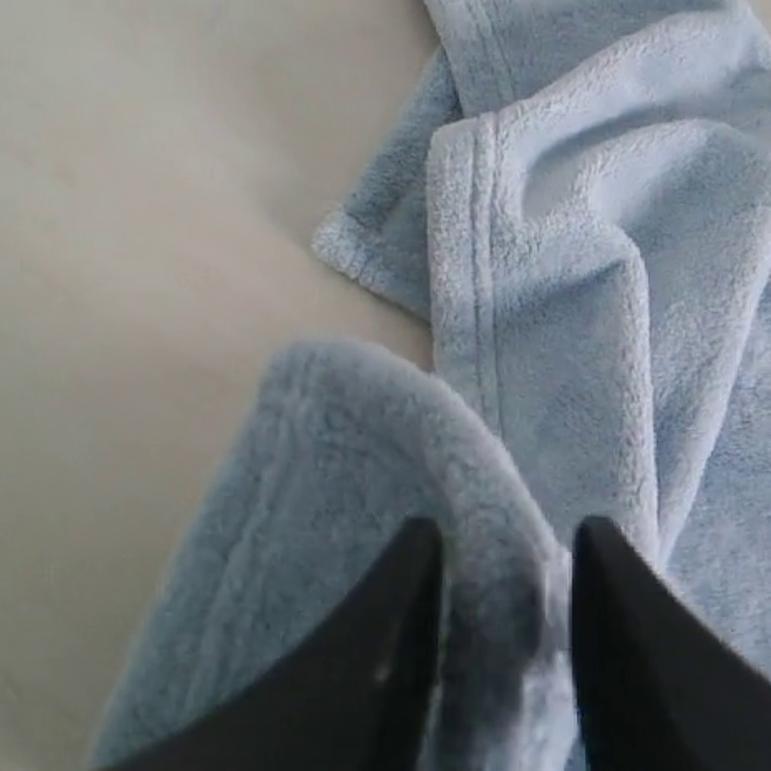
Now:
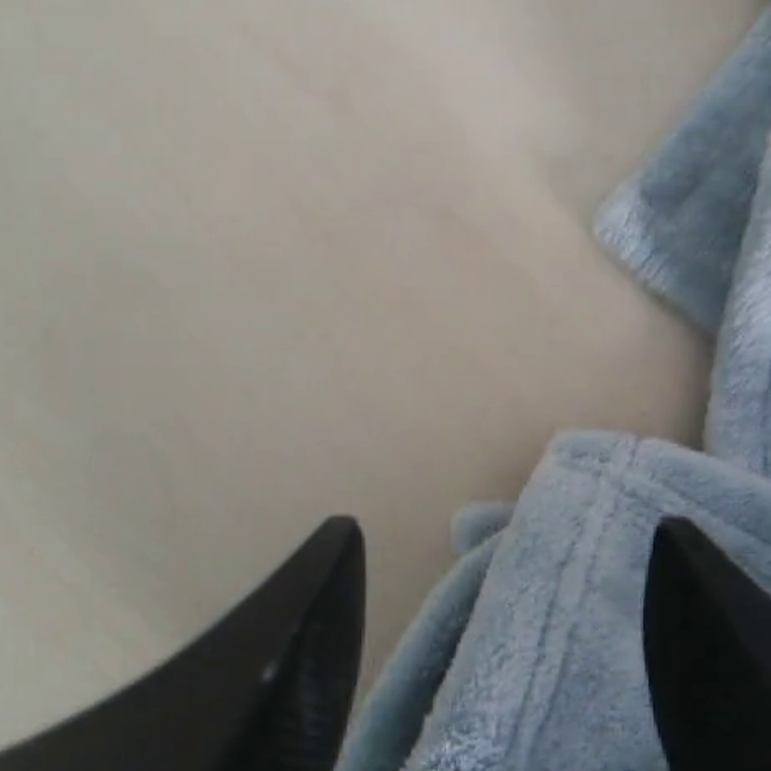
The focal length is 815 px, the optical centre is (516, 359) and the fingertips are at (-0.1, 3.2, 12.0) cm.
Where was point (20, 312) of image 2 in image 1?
out of view
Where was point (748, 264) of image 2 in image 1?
[435, 246]
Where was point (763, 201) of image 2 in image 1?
[432, 192]
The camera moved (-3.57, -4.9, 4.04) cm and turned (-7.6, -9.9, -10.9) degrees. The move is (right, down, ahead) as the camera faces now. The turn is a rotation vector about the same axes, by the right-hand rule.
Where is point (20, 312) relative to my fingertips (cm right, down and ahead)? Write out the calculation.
Match in image 1: out of view, so can't triangulate
Depth: about 24.9 cm
Right of the camera: about -15.0 cm
Down from the camera: about -1.4 cm
Offset = (right, down, depth) - fingertips = (-15.0, -1.4, 24.9) - (-0.1, 3.2, 12.0) = (-14.9, -4.6, 12.9) cm
Between the fingers? no
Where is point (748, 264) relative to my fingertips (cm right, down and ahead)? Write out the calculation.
Match in image 1: (435, 246)
Lens distortion: small
Corrected for the turn = (435, 246) rotated by (7.6, 9.9, 10.9) degrees = (609, 133)
Parallax in x = 609 - 748 = -139 px
Pixels from centre = 609 - 516 = 93 px
Depth = (focal length * move right - pixels from centre * move ahead) / parallax = (815 * (-3.57) - 93 * 4.04) / (-139) = (-2909.55 - 375.72) / (-139) = -3285.27 / (-139) = 23.6 cm
Right of the camera = (x - centre x) * depth / focal length = (748 - 516) * 23.6 / 815 = 6.7 cm
Down from the camera = (y - centre y) * depth / focal length = (264 - 359) * 23.6 / 815 = -2.8 cm
Offset = (right, down, depth) - fingertips = (6.7, -2.8, 23.6) - (-0.1, 3.2, 12.0) = (6.8, -6.0, 11.6) cm
Between the fingers? no
